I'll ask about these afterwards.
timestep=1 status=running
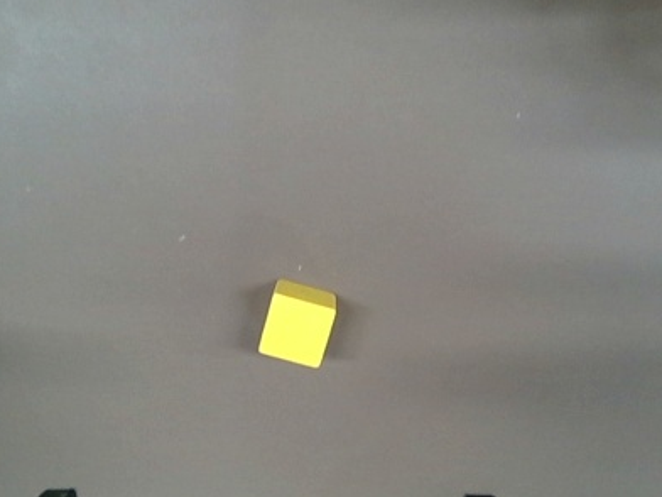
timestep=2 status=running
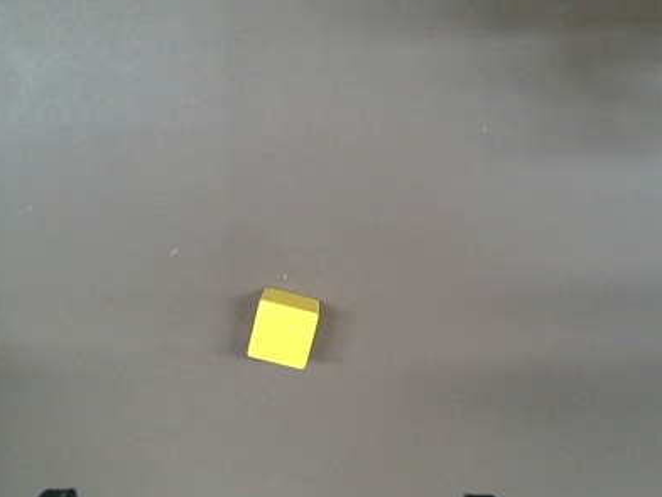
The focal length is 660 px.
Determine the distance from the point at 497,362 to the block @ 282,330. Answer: About 198 millimeters, straight-line.
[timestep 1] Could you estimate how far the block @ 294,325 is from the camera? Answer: Maybe 500 millimeters.
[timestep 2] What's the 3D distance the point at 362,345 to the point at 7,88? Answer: Close to 375 millimeters.
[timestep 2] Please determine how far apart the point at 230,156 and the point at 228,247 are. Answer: Close to 78 millimeters.
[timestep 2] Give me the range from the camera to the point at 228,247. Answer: 570 millimeters, roughly.
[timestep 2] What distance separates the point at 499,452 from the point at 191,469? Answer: Somewhere around 286 millimeters.
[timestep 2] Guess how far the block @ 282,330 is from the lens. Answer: It's roughly 533 millimeters from the lens.
